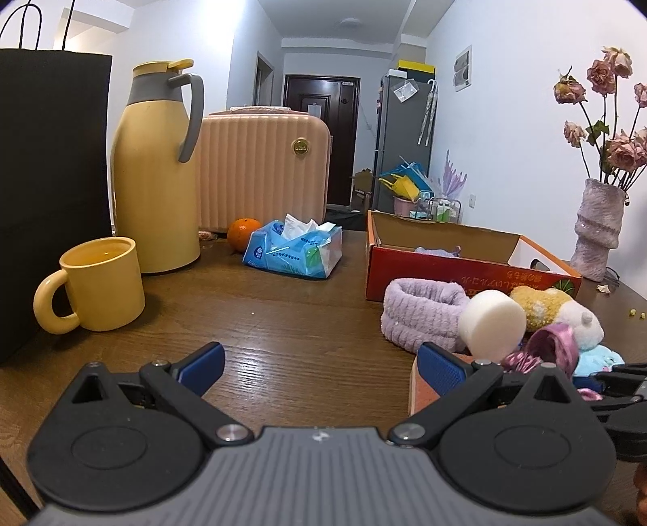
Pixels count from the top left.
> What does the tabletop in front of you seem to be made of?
It seems to be made of brown wood or a wood-look material.
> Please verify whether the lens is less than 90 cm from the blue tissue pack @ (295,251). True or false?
true
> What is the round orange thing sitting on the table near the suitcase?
An orange or mandarin
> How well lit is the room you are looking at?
Bright and evenly lit
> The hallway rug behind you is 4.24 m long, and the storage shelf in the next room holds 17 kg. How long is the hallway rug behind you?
The hallway rug is 4.24 m long.
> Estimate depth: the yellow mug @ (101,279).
24.5 cm
